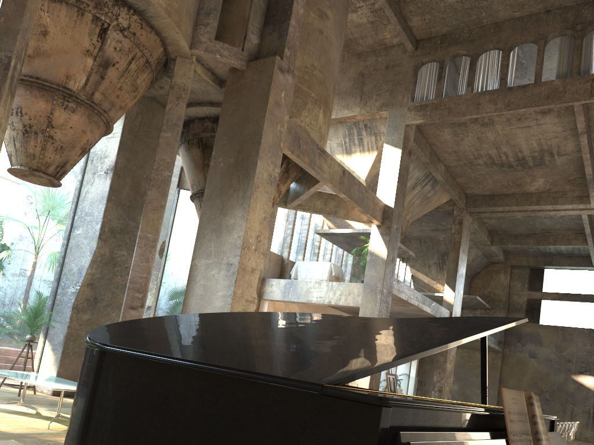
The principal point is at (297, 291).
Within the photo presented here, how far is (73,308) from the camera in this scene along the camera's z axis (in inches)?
395

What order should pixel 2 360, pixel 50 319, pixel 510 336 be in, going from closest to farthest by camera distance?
pixel 50 319 < pixel 510 336 < pixel 2 360

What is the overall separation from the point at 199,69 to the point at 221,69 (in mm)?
411

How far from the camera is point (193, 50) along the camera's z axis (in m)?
8.78

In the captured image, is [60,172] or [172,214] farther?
[172,214]

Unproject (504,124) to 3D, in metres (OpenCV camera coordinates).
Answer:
(6.18, -4.98, 15.19)

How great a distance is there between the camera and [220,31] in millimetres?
10987

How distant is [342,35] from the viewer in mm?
12653

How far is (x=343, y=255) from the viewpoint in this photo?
70.7 ft

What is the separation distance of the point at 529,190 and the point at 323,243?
42248 millimetres

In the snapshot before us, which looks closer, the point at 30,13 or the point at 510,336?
the point at 30,13

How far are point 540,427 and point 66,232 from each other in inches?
1490

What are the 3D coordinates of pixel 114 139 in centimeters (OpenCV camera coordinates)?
(-374, -312, 1046)

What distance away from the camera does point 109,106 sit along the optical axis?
27.8 ft

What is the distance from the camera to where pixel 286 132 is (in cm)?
1058

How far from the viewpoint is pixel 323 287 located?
15.8m

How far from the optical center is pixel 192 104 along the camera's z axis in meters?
10.9

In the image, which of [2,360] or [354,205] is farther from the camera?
[2,360]

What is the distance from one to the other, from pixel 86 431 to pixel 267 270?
16395mm

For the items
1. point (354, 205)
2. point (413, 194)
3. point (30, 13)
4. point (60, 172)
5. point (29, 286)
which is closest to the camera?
point (30, 13)

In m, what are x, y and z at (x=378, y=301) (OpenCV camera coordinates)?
(2.29, 0.29, 14.30)

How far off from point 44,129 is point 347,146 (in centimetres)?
1091

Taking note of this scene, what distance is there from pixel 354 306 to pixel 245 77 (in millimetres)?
7841
